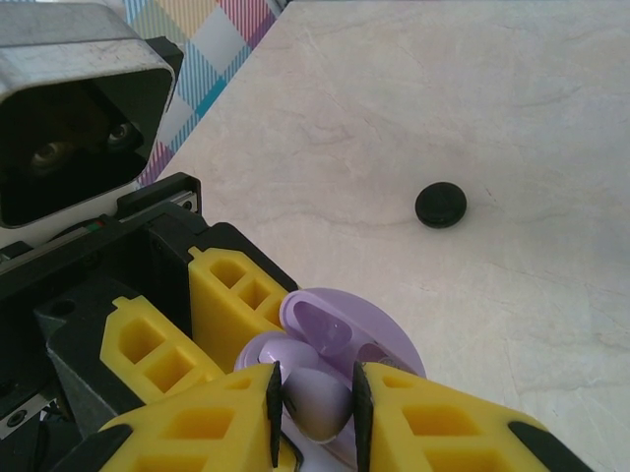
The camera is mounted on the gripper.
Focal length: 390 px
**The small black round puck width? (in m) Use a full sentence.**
The small black round puck has a width of 0.049 metres.

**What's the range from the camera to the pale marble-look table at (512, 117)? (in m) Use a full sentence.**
The pale marble-look table is at a depth of 0.403 metres.

